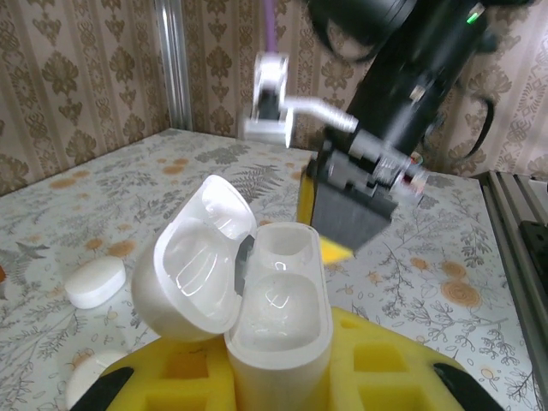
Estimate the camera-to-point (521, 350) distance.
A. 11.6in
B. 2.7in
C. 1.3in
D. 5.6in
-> A
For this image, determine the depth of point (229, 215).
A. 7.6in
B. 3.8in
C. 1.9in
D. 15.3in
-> B
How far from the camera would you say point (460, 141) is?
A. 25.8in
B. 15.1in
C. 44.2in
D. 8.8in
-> A
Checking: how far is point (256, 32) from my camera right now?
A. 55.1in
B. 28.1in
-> B
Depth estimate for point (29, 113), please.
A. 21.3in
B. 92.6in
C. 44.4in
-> A
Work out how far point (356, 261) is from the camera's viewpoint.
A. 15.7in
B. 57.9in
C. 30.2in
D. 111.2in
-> A
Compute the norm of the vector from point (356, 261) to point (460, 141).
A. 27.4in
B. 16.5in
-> B
